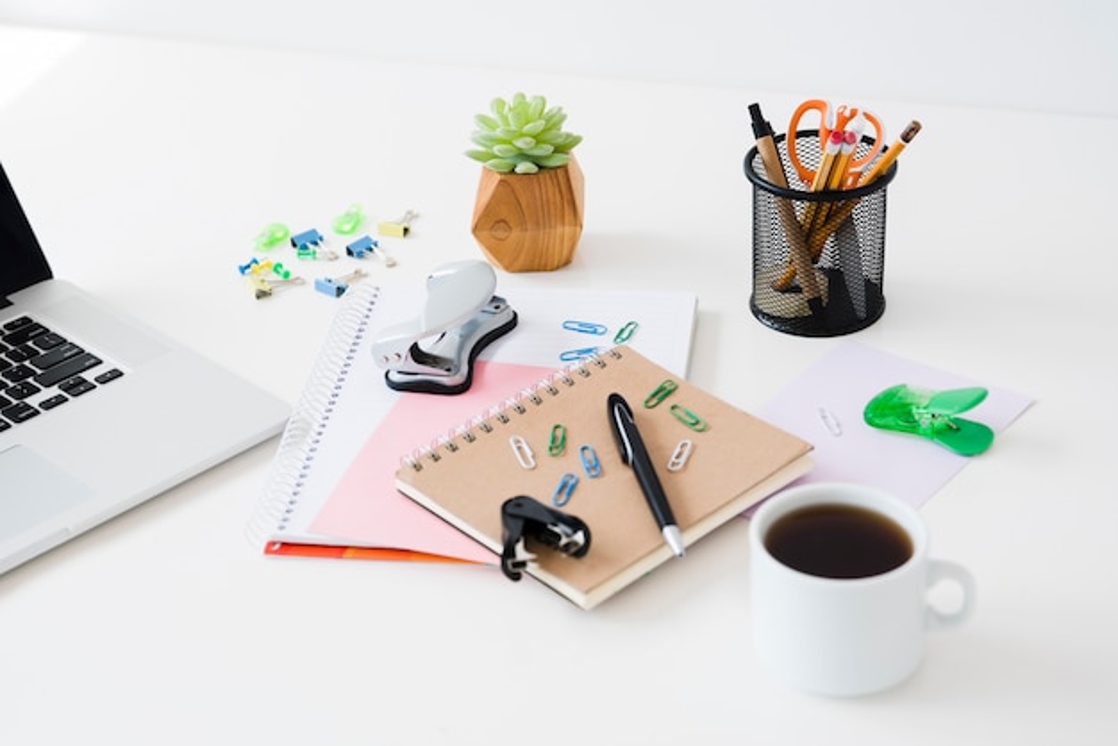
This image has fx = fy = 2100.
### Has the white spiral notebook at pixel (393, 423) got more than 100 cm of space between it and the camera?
yep

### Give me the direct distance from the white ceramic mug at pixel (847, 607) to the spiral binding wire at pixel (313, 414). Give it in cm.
40.5 cm

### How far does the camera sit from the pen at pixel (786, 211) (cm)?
131.8 cm

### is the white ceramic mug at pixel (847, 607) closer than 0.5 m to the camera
nope

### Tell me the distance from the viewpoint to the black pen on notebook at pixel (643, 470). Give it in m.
1.175 m

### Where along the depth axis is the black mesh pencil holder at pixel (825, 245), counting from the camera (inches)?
53.0 in

